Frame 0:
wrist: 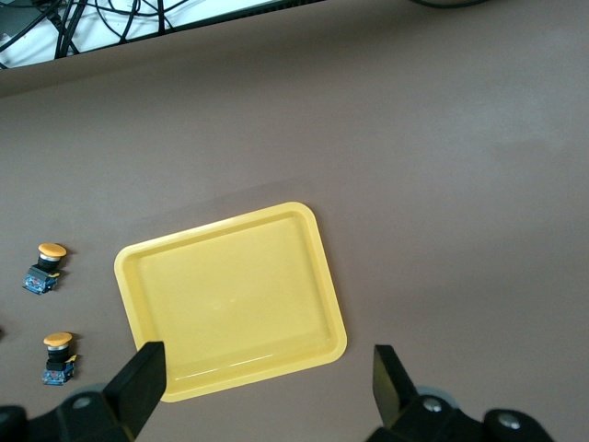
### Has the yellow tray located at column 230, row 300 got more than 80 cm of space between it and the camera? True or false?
false

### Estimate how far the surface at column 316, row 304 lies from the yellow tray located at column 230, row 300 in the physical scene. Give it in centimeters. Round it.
That's roughly 14 cm.

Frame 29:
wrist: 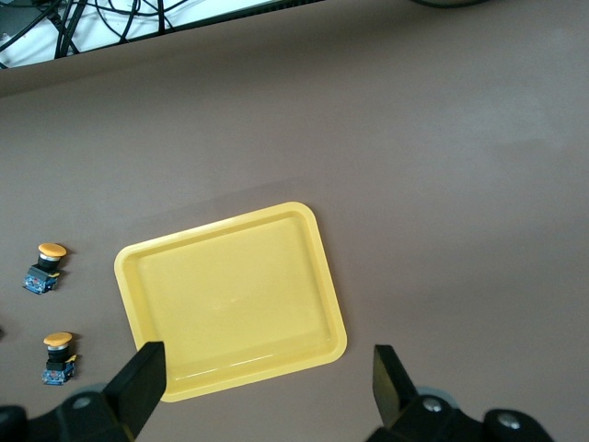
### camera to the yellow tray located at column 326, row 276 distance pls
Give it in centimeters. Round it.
The camera is 57 cm from the yellow tray located at column 326, row 276.

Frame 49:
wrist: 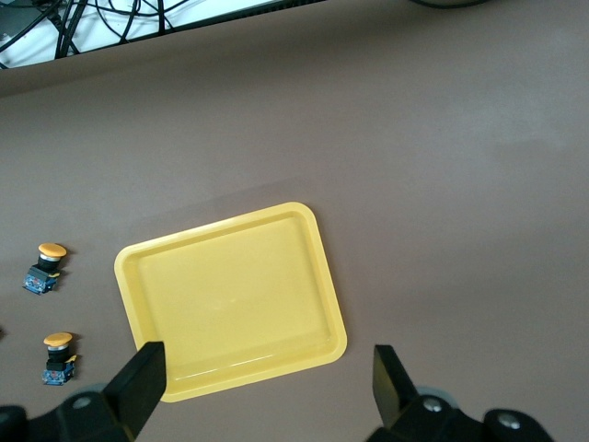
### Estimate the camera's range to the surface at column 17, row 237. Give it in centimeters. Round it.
Around 60 cm.

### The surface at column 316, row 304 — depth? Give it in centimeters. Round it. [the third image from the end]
Approximately 59 cm.

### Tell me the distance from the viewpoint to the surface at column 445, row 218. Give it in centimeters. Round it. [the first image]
Around 58 cm.

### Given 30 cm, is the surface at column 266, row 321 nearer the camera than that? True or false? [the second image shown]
false

